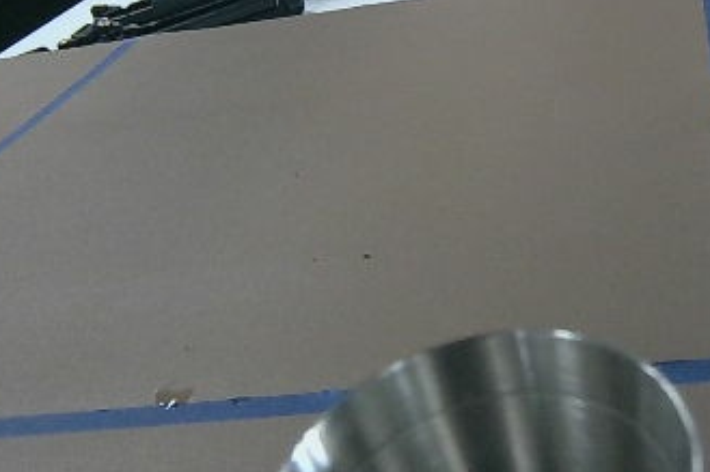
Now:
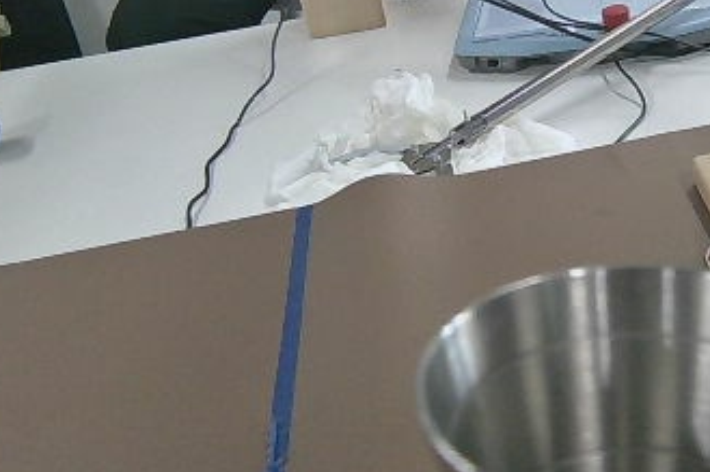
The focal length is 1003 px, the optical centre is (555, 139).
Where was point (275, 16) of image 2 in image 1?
out of view
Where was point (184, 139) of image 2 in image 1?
out of view
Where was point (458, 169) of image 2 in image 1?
out of view
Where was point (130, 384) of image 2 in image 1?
[566, 61]
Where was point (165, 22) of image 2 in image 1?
out of view
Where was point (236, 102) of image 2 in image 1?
out of view
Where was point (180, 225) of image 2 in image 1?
hidden
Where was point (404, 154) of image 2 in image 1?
out of view
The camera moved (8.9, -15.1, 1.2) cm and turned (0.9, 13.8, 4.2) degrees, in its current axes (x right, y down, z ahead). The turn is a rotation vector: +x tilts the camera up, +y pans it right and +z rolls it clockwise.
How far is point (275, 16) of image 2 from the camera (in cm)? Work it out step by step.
In image 1: out of view, so can't triangulate
Depth by eye ~ 135.9 cm
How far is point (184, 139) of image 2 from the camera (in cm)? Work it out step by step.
In image 1: out of view, so can't triangulate
Depth by eye ~ 101.0 cm
